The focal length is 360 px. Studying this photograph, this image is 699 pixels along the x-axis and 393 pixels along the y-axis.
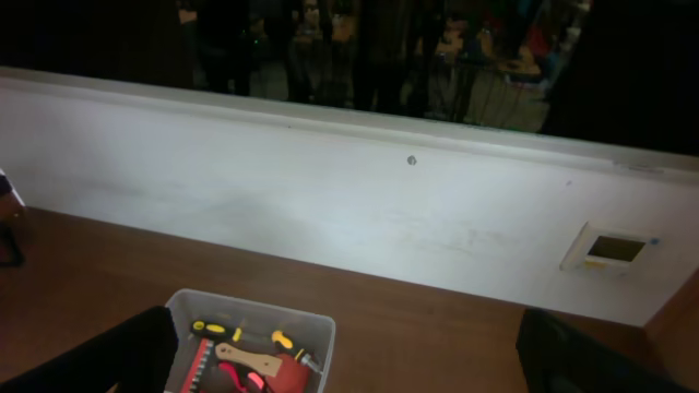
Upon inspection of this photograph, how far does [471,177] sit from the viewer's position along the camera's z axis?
26.01 inches

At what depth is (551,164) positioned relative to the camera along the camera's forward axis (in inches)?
24.26

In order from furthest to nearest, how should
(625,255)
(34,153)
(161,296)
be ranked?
1. (34,153)
2. (161,296)
3. (625,255)

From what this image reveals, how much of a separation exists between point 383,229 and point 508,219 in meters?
0.25

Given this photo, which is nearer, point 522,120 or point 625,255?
point 522,120

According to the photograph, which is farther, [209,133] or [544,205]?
[209,133]

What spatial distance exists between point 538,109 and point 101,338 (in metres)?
0.69

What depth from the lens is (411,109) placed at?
66.8cm

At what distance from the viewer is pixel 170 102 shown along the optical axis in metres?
0.70

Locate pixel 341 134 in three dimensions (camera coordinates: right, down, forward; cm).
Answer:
(-1.0, -11.4, 66.7)

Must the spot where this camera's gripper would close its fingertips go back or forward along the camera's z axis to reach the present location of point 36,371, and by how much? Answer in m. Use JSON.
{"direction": "back", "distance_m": 0.034}

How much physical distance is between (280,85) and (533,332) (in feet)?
2.24

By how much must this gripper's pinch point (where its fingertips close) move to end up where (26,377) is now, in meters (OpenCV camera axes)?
(-0.053, -0.004, -0.036)

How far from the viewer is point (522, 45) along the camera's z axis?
57.1cm

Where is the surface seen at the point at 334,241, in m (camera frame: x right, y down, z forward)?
(-0.027, 0.108, 0.828)

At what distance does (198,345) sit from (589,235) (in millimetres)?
791

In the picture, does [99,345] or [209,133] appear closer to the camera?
[99,345]

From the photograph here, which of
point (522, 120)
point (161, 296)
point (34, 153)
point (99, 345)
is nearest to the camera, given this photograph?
point (99, 345)

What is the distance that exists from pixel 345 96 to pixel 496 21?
0.28 meters

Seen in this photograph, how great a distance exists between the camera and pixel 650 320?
0.77m

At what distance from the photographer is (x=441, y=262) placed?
79.6cm

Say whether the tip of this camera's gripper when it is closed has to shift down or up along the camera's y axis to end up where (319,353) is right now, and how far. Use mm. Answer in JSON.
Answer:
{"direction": "down", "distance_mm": 271}

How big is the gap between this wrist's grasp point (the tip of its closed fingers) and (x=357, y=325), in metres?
0.70

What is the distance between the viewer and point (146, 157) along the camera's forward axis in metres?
0.80

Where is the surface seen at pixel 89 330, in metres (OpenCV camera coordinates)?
(-0.517, 0.271, 0.705)

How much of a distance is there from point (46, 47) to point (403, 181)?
2.665 feet

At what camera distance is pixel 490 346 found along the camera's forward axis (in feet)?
2.39
